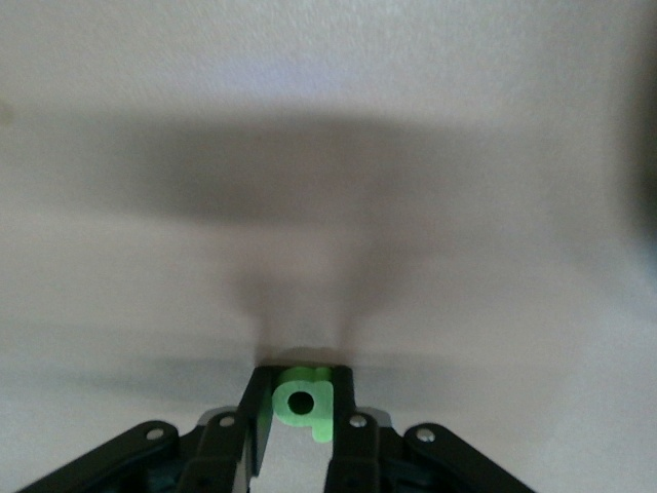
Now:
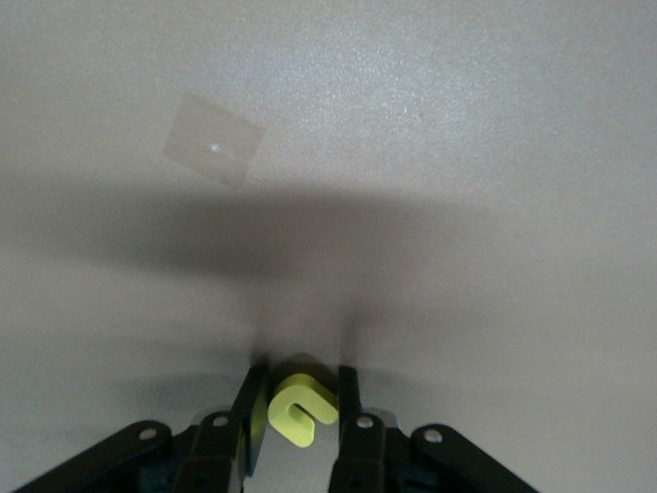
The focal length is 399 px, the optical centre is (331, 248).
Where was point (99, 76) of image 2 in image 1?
out of view
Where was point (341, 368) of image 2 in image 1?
on the gripper
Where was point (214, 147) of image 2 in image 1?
out of view
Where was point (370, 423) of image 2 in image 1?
on the gripper
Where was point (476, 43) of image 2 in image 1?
out of view
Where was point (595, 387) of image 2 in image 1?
[336, 58]
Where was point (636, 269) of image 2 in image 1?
out of view
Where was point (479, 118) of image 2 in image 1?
out of view
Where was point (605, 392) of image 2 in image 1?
[350, 65]
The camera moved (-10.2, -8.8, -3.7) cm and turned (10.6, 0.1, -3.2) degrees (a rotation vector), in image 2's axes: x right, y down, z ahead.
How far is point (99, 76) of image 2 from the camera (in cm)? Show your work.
Match in image 1: out of view, so can't triangulate
Depth ≈ 13.4 cm
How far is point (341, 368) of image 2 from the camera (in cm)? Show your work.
Match in image 1: it moves with the camera, so can't triangulate
Depth ≈ 15.5 cm
